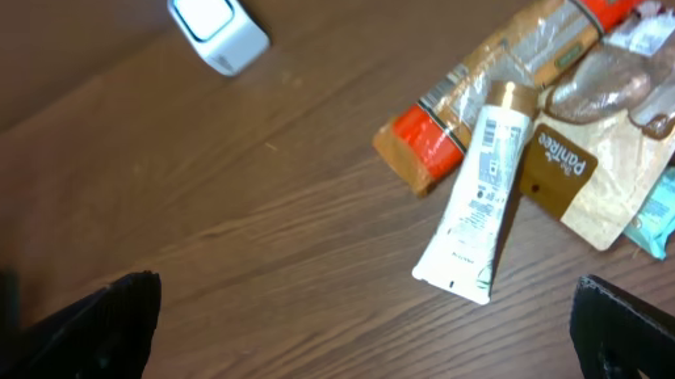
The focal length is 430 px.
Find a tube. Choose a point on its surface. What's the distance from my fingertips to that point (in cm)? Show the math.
Where the fingertips would meet: pixel (361, 297), depth ≈ 9.5 cm
Tube: pixel (455, 266), depth ≈ 41.0 cm
Ahead = object depth - fingertip depth = 41.0 - 9.5 = 31.5 cm
Right of the fingertips ≈ 8.9 cm
Down from the fingertips ≈ 8.6 cm
Total distance = sqrt(ahead^2 + right^2 + down^2) = sqrt(31.5^2 + 8.9^2 + 8.6^2) = 33.8 cm
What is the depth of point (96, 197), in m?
0.679
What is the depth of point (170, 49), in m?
0.712
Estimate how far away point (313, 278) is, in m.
0.489
